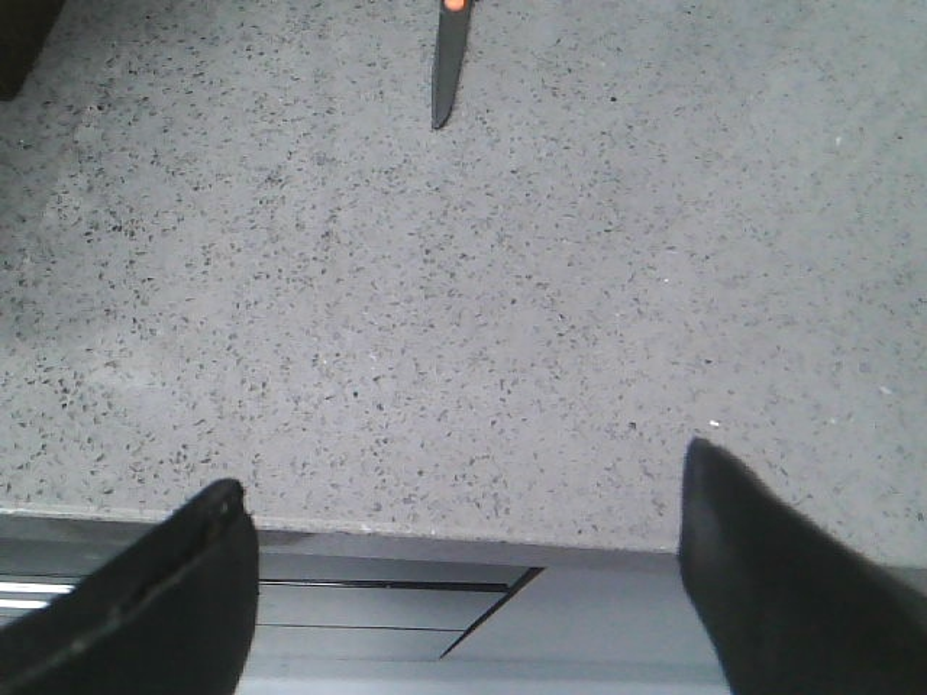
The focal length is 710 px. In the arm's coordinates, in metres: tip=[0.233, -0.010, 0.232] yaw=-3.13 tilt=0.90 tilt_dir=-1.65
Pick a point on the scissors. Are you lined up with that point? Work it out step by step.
Scissors: pixel (445, 65)
Spot straight below the gripper: (435, 640)
Gap right in the picture ≈ 0.003 m
Gap up in the picture ≈ 0.256 m
Picture right, in the arm's axes = (cos(yaw), sin(yaw)) = (cos(-3.13), sin(-3.13)) = (-1.000, -0.012)
Picture up, in the arm's axes = (-sin(yaw), cos(yaw)) = (0.012, -1.000)
Move = gap right × picture right + gap up × picture up = 0.003 × (-1.000, -0.012) + 0.256 × (0.012, -1.000) = (0.000, -0.256) m
New position = tip + move = (0.233, -0.010) + (0.000, -0.256) = (0.233, -0.266) m
Distance to move = √(0.000² + (-0.256)²) = 0.256 m
Lined up (within 0.02 m)? 0.256 ≥ 0.02, so no
